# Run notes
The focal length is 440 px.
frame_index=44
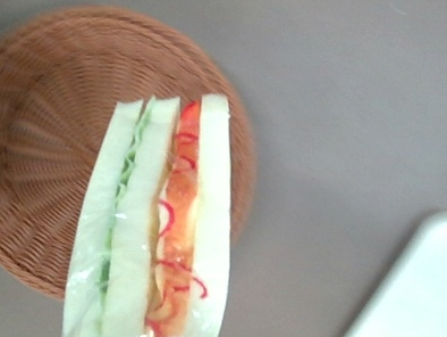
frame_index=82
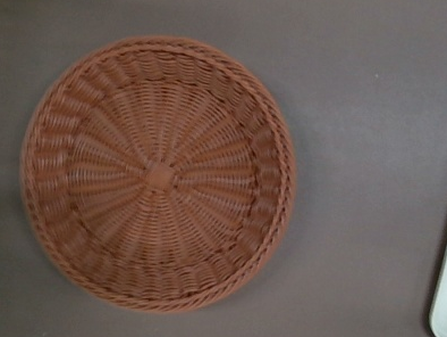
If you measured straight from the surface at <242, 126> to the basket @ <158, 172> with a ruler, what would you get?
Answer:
About 0.107 m
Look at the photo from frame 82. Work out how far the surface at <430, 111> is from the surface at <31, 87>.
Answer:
About 0.463 m
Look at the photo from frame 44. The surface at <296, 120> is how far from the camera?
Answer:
About 0.472 m
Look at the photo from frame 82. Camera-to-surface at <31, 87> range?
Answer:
About 0.504 m
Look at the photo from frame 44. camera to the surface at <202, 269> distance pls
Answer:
About 0.118 m
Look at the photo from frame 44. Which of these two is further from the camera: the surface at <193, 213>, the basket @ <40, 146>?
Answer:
The basket @ <40, 146>
